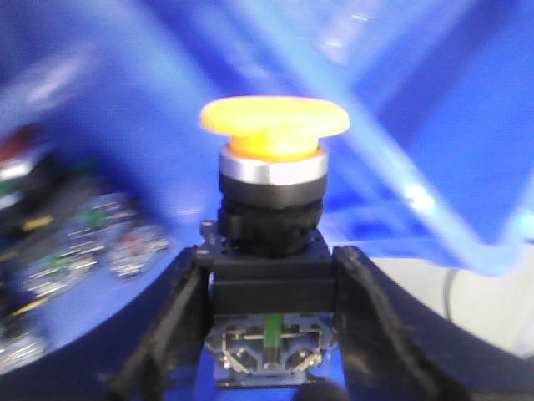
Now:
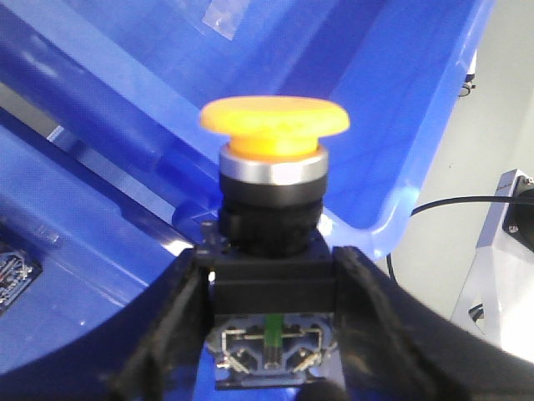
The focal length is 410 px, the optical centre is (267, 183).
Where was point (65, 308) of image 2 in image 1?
hidden
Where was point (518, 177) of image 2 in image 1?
out of view
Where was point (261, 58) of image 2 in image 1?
[361, 85]
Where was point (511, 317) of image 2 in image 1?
out of view
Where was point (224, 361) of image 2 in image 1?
moved
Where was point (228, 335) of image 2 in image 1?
moved
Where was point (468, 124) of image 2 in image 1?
hidden
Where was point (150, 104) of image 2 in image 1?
hidden
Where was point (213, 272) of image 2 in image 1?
moved
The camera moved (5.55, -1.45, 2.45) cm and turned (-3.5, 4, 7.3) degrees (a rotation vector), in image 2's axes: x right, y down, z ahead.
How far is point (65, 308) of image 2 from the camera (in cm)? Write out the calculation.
Match in image 1: hidden, so can't triangulate
Depth by eye: about 26.3 cm
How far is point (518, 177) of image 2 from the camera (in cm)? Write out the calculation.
Match in image 1: out of view, so can't triangulate
Depth by eye: about 47.9 cm
